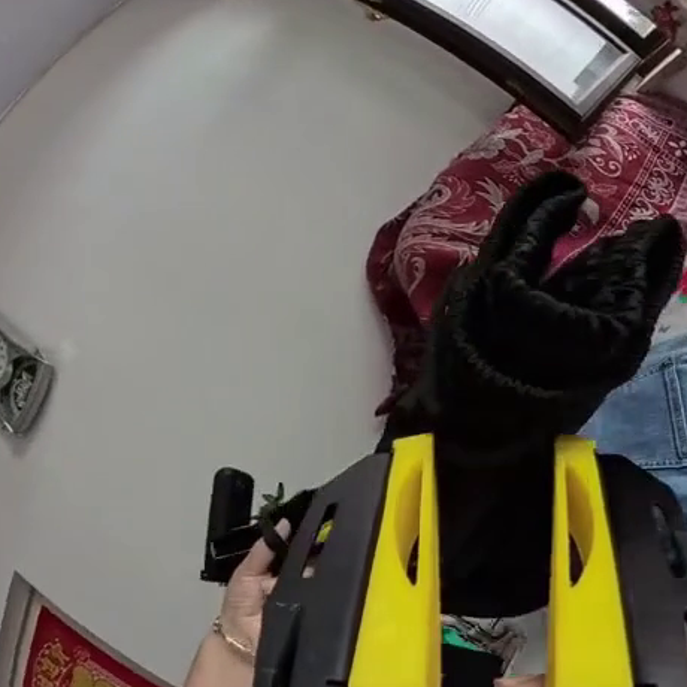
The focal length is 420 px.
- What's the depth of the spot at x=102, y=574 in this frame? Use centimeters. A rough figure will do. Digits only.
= 131
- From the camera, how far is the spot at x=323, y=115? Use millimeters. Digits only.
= 1643
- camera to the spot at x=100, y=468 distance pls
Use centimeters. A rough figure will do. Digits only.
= 137
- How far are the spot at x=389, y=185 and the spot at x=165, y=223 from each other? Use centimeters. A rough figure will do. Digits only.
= 83
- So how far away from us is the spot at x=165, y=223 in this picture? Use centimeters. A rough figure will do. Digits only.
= 153
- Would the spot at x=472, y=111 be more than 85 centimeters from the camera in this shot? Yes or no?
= Yes
